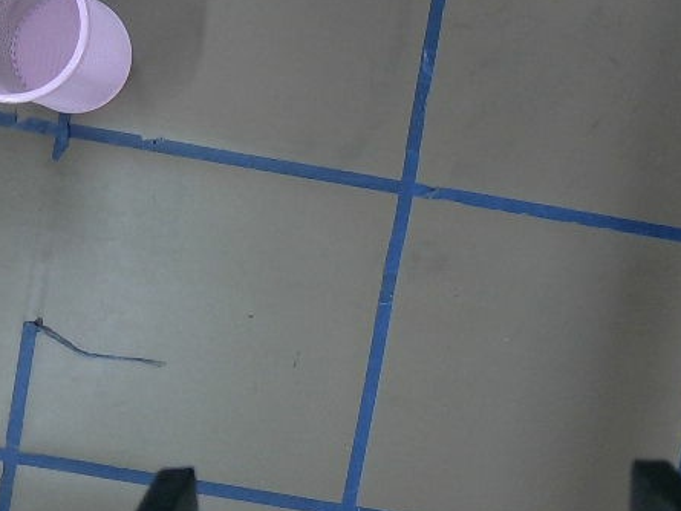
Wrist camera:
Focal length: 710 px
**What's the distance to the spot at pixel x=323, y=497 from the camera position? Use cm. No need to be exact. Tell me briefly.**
The distance from the camera to the spot at pixel x=323, y=497 is 53cm.

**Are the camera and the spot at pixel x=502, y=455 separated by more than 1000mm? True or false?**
False

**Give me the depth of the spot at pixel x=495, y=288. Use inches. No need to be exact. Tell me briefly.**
From where the picture was taken, the spot at pixel x=495, y=288 is about 20in away.

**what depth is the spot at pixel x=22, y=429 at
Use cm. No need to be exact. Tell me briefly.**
The spot at pixel x=22, y=429 appears at a camera distance of 52cm.

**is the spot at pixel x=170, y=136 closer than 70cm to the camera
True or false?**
True

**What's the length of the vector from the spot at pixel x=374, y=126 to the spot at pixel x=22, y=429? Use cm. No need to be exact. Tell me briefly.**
The distance of the spot at pixel x=374, y=126 from the spot at pixel x=22, y=429 is about 33cm.

